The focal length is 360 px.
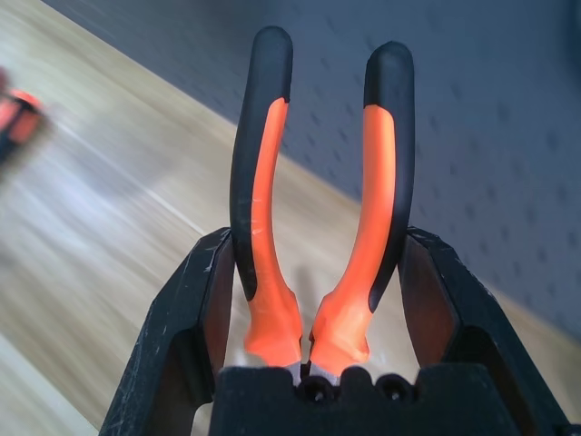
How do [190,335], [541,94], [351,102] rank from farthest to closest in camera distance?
1. [351,102]
2. [541,94]
3. [190,335]

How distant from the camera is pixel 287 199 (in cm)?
30.0

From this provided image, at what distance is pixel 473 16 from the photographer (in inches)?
5.85

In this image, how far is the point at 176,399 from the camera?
72 millimetres

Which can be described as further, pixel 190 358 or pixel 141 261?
pixel 141 261

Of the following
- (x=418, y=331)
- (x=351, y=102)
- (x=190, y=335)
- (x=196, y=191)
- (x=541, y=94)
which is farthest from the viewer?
(x=196, y=191)

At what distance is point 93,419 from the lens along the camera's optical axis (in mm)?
218

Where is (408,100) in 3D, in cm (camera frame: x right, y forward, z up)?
(3.4, 10.0, 3.3)

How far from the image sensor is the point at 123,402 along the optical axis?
0.203ft

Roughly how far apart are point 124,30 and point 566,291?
1.320 ft

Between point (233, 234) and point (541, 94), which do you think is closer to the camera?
point (233, 234)

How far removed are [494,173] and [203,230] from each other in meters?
0.203

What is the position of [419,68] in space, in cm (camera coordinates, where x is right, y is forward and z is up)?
(6.6, 17.9, 7.5)

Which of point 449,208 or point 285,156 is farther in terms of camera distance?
point 285,156

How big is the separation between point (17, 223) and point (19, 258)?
31 millimetres

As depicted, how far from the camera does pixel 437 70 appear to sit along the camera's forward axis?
0.571ft

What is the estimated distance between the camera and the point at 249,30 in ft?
0.763

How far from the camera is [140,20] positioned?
299mm

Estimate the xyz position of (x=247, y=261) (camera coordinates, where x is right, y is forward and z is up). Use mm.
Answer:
(-12, 108, -13)

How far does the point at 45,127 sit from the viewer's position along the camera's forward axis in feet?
1.073

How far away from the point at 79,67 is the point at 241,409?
0.417 m

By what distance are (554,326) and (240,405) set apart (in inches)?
10.78

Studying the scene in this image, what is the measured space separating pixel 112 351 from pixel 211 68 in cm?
22.2
